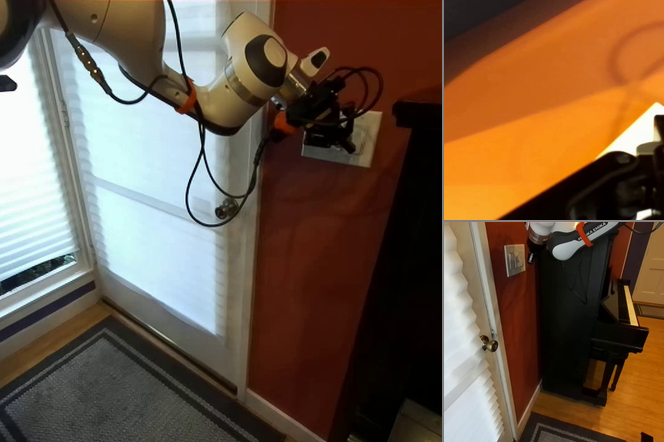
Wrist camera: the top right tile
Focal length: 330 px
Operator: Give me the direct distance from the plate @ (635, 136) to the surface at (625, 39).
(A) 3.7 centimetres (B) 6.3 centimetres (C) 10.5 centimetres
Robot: C
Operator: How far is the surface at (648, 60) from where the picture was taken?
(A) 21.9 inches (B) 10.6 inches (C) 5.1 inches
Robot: B
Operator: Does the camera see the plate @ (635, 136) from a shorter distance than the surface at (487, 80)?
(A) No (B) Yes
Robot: B
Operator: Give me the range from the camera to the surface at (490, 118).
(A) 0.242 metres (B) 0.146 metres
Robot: A
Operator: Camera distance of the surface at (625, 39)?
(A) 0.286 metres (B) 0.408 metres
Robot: A
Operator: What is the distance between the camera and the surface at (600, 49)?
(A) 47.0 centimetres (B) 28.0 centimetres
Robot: B
